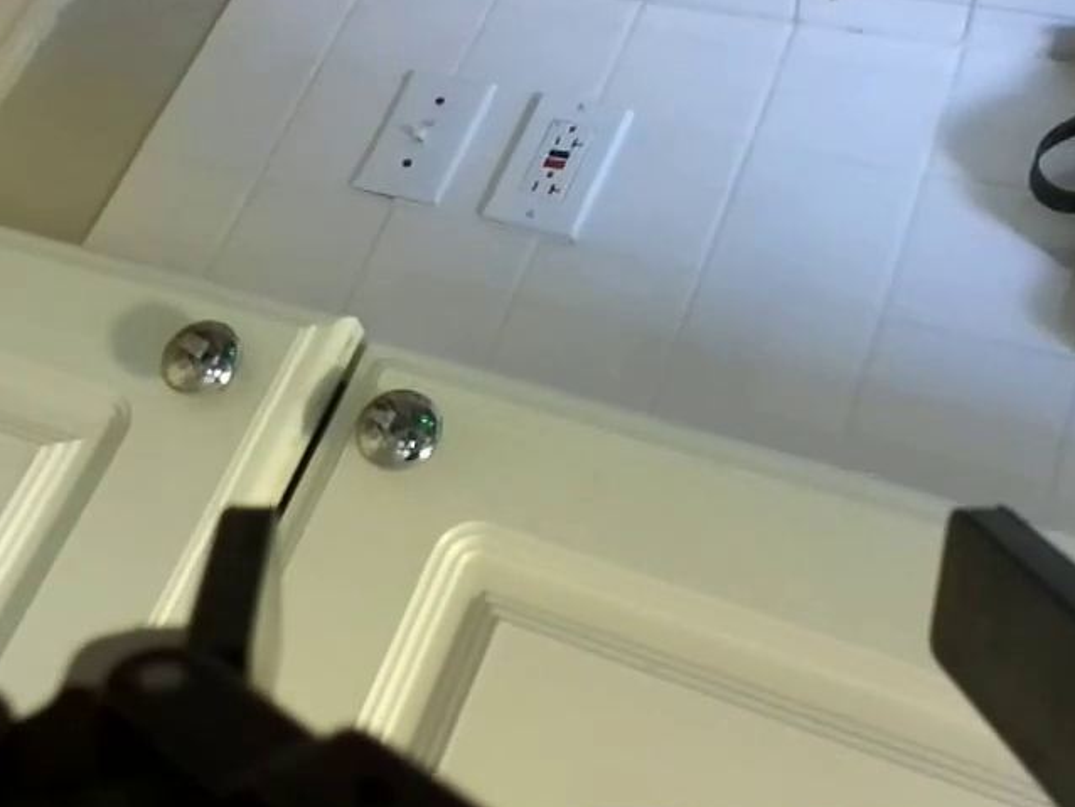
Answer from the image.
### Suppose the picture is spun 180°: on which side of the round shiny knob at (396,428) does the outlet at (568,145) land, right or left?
left

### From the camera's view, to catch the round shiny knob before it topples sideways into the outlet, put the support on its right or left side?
right

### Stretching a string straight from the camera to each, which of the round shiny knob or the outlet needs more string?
the outlet

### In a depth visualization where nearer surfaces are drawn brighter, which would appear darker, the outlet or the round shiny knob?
the outlet

